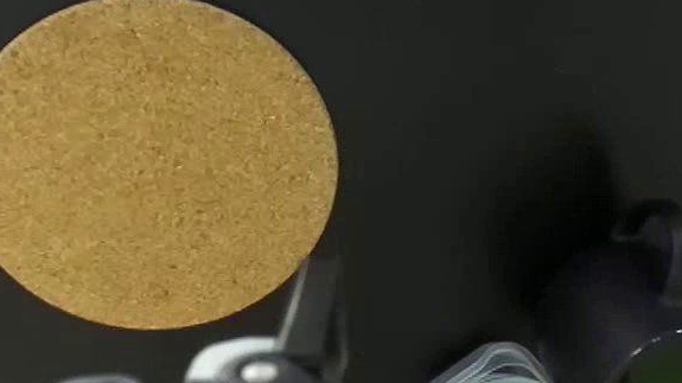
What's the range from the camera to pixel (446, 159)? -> 0.481 meters
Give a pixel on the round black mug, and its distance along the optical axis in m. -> (622, 320), 0.437 meters
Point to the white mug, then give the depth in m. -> no white mug visible
